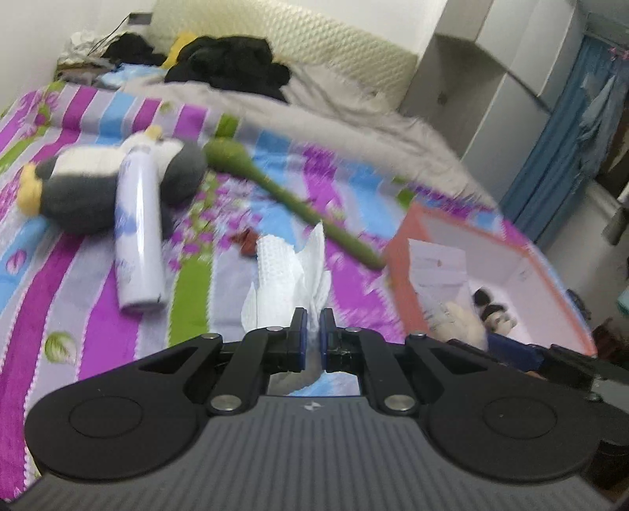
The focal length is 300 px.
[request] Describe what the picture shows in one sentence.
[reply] A black gripper holds a crumpled white tissue over a bed with a colourful striped cover, where a penguin plush, a white can, a long green object and an open box with soft toys are lying.
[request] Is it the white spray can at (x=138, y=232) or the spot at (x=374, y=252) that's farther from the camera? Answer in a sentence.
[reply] That would be the spot at (x=374, y=252).
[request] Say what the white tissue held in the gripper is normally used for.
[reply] Wiping or cleaning
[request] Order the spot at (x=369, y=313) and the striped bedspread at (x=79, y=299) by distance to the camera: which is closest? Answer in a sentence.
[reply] I'd say the striped bedspread at (x=79, y=299).
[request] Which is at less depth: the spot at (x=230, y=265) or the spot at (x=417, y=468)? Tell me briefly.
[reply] the spot at (x=417, y=468)
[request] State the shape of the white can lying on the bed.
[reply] It is a long cylinder.
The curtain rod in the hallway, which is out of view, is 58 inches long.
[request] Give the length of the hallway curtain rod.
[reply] The hallway curtain rod is 58 inches long.
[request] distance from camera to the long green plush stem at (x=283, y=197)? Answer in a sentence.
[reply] The long green plush stem at (x=283, y=197) sits about 543 millimeters away.
